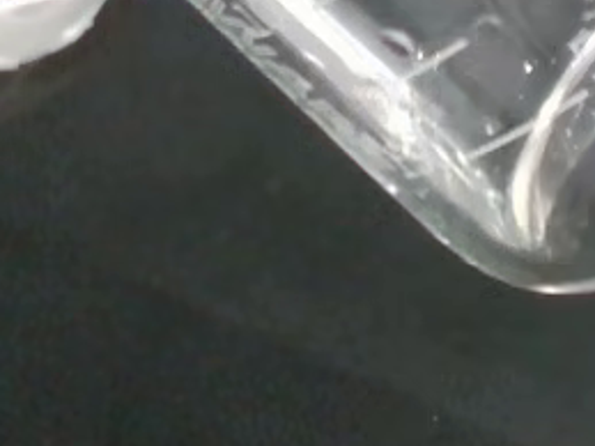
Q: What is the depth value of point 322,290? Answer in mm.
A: Roughly 262 mm.
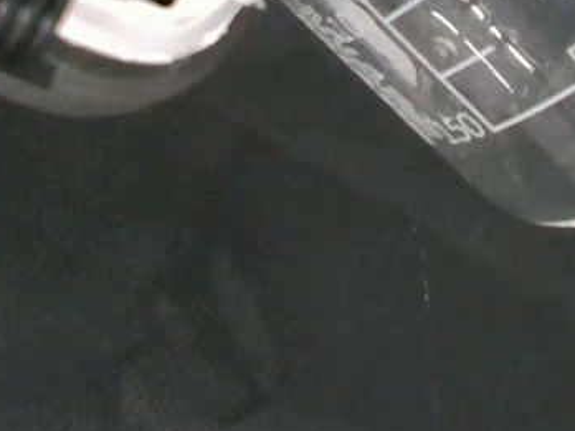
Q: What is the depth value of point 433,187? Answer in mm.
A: Roughly 291 mm.
